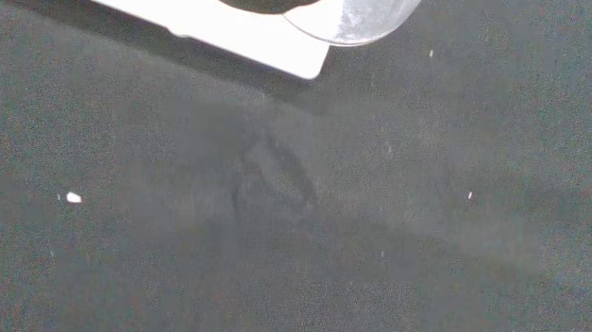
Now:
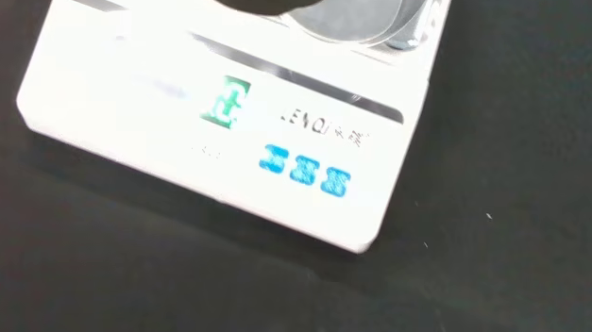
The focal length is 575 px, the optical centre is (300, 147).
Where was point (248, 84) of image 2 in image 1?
out of view
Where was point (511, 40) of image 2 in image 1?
out of view
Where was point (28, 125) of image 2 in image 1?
out of view
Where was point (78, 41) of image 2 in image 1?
out of view
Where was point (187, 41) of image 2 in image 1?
out of view
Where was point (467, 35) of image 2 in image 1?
out of view
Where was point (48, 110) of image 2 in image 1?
out of view
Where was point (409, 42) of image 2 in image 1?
out of view
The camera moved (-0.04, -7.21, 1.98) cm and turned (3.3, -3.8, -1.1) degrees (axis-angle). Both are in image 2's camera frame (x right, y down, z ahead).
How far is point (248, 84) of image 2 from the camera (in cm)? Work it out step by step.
In image 1: out of view, so can't triangulate
Depth by eye ≈ 28.7 cm
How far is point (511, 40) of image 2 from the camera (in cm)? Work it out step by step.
In image 1: out of view, so can't triangulate
Depth by eye ≈ 38.2 cm
